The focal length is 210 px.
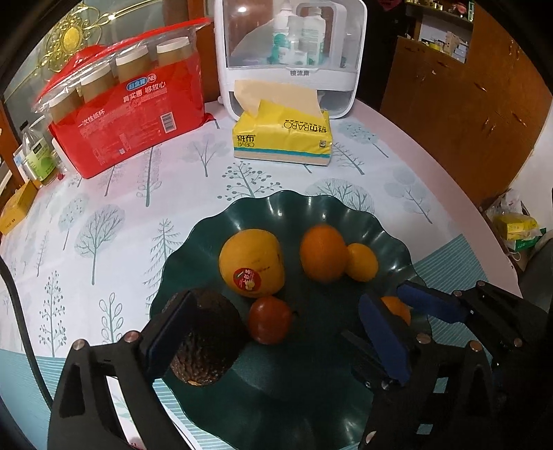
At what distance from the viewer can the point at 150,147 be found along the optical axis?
319 mm

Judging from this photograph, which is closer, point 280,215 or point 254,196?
point 280,215

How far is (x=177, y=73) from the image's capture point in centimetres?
23.3

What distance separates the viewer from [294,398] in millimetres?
129

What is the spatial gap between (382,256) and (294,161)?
17.1 cm

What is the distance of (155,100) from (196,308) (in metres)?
0.33

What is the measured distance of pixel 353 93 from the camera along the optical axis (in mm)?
318

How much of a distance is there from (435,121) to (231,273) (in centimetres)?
180.4

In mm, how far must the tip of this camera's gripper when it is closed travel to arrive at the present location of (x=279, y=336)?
39

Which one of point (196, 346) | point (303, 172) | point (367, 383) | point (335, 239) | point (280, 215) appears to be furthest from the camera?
point (303, 172)

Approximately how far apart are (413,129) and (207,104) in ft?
5.57

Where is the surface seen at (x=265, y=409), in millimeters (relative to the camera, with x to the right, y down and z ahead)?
(-7, 133, 121)

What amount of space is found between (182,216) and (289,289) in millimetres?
148

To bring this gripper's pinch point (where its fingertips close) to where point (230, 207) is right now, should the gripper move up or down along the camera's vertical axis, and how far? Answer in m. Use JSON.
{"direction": "up", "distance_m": 0.061}

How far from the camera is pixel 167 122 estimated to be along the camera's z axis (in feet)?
0.97

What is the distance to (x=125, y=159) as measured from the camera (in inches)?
11.91

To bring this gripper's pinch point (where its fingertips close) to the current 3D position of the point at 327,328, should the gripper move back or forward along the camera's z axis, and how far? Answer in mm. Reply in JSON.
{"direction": "forward", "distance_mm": 30}

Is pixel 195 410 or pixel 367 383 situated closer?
pixel 367 383

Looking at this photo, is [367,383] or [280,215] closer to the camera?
[367,383]

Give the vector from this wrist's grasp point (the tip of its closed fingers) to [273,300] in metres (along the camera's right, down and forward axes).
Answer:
(-0.001, 0.012, 0.016)

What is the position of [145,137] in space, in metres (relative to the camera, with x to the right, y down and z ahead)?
(-0.228, -0.170, 0.294)

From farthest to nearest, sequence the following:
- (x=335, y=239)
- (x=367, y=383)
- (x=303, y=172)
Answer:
(x=303, y=172), (x=335, y=239), (x=367, y=383)

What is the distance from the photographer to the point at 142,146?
0.30 meters

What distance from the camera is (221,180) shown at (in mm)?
263

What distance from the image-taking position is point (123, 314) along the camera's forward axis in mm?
163

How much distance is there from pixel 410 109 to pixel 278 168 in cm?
177.4

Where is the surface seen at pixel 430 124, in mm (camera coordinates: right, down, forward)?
(1203, -853, 1155)
